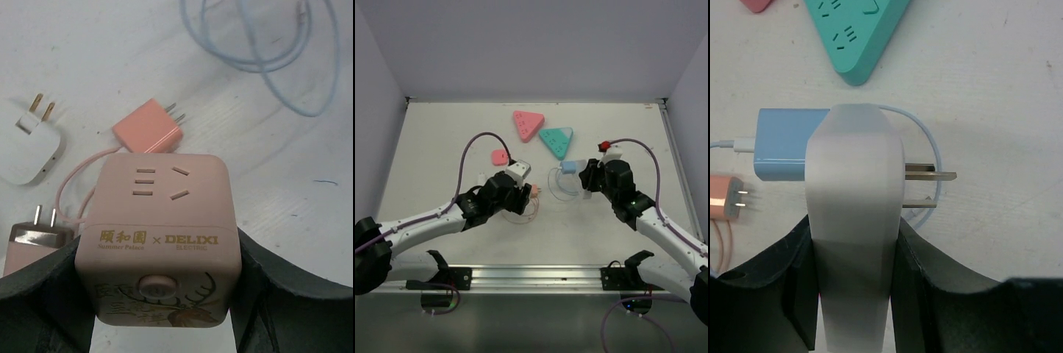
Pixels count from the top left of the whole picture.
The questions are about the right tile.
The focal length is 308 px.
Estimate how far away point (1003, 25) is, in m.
0.288
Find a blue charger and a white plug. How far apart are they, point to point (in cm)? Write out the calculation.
Blue charger: at (780, 144), depth ~ 17.1 cm
White plug: at (853, 185), depth ~ 9.1 cm
Difference across the image ~ 4.7 cm
Depth difference = 17.1 - 9.1 = 8.0 cm
Total distance = sqrt(difference across the image**2 + depth difference**2) = sqrt(4.7**2 + 8.0**2) = 9.3 cm
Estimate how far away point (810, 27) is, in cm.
33.7
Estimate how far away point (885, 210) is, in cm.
9.5
